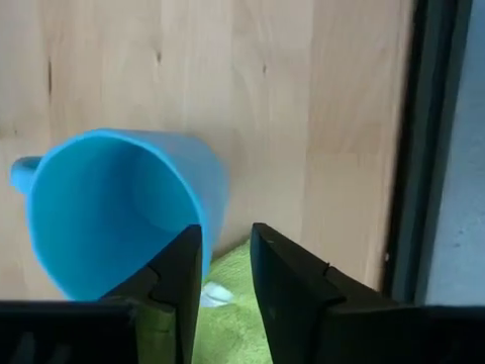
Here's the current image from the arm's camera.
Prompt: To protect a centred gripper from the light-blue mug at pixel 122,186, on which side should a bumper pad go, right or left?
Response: left

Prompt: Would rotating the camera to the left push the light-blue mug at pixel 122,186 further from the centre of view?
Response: no

